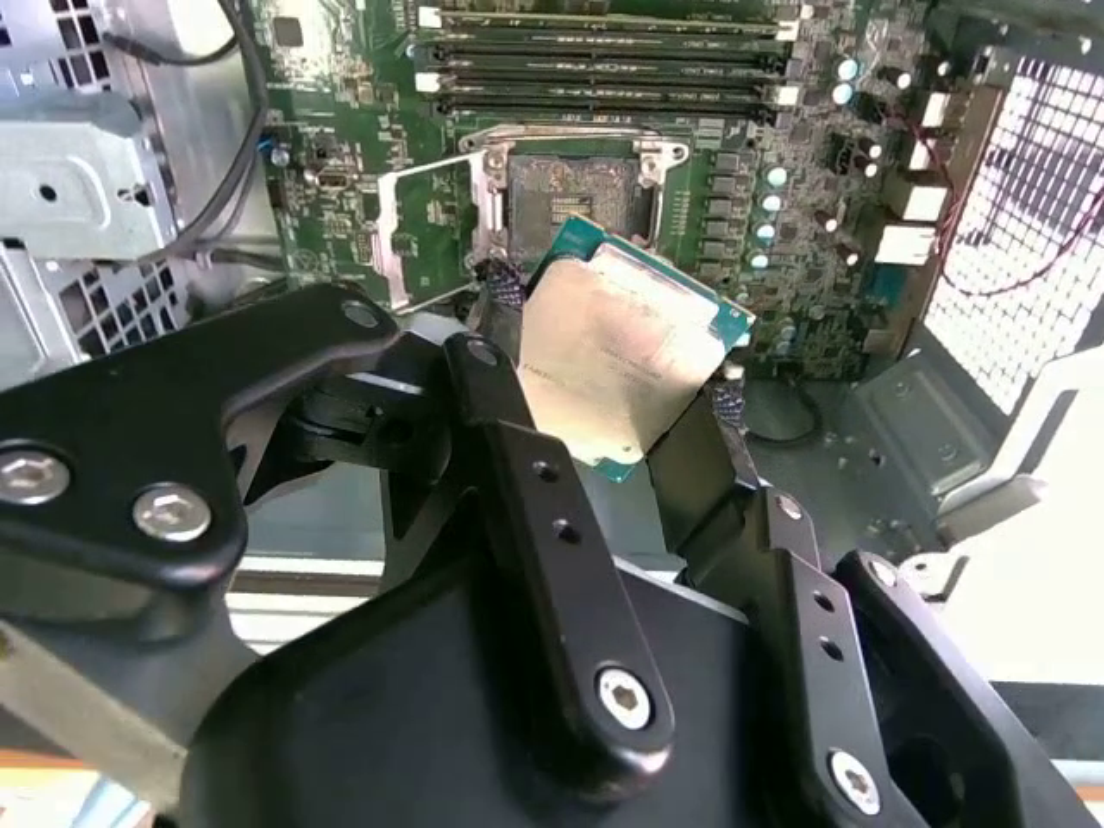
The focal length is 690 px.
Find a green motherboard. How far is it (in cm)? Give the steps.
Pixel: (442, 133)
Edges: (269, 188), (880, 188)
Apparent size = 880 - 269 = 611 px
True size ~ 28.4 cm
Depth = focal length * true size / apparent size = 690 * 28.4 / 611 = 32.1 cm
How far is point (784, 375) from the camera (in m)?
0.373
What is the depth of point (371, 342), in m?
0.099
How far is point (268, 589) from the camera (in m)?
0.258
